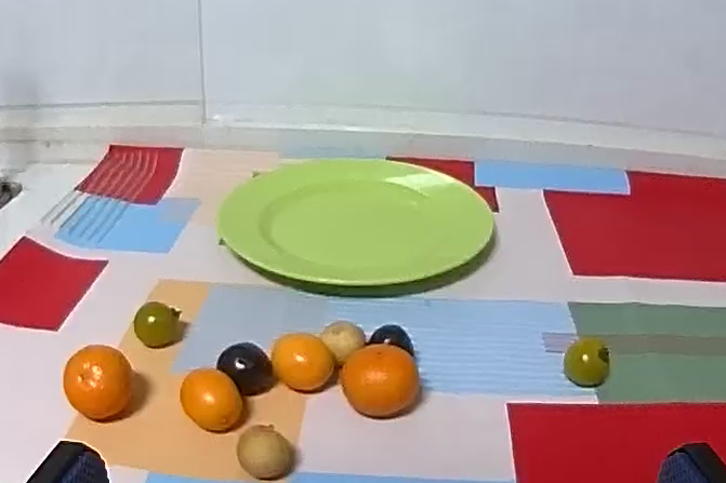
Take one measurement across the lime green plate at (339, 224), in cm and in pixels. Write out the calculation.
Actual size ≈ 21.8 cm
Opposite edges: (218, 223), (493, 223)
Size in pixels = 493 − 218 = 275 px
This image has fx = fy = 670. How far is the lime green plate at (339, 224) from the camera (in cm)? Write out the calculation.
Depth = focal length × actual size / size in pixels = 670 × 21.8 / 275 = 53.1 cm
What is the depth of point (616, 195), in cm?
61.4
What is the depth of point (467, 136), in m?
0.65
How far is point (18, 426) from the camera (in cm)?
32.7
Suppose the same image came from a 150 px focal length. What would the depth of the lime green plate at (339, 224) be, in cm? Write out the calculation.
Depth = focal length × actual size / size in pixels = 150 × 21.8 / 275 = 11.9 cm
